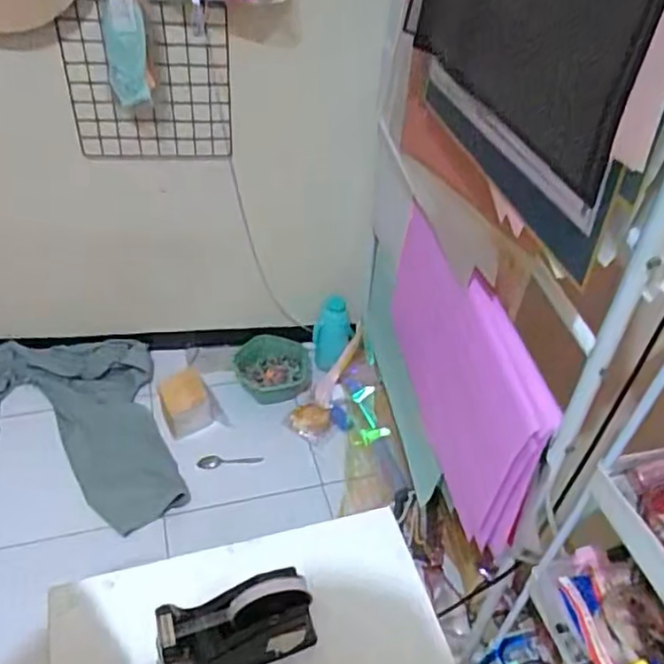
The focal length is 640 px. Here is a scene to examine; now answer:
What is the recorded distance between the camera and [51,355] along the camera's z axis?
5.712 feet

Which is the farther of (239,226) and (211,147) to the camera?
(239,226)

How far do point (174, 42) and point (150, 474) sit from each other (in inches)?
38.60

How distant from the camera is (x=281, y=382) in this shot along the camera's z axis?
5.968ft

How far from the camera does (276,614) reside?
62.3 cm

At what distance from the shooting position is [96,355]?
1.749 m

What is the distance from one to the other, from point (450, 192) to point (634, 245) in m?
0.612

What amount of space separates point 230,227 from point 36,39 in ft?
1.971

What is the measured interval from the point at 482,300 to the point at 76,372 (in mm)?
1113

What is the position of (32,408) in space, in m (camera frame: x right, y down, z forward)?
(-0.776, 0.198, 1.670)

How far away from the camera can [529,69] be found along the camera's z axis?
91.5 cm

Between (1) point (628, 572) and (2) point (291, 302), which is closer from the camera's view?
(1) point (628, 572)

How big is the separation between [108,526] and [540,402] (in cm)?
100.6

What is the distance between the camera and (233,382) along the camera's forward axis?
5.864 feet

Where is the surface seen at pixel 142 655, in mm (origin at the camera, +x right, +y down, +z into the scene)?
(-202, 346, 688)

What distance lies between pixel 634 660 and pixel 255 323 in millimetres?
1302

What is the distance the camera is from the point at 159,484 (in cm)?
155.4

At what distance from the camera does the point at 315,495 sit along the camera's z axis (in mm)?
1624

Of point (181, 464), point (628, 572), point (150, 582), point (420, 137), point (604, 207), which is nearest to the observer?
point (604, 207)

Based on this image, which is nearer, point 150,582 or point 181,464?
point 150,582

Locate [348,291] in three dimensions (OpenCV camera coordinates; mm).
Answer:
(47, -115, 1844)

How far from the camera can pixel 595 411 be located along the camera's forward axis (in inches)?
36.35

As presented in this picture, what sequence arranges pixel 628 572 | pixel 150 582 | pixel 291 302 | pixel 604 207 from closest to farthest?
pixel 604 207
pixel 150 582
pixel 628 572
pixel 291 302
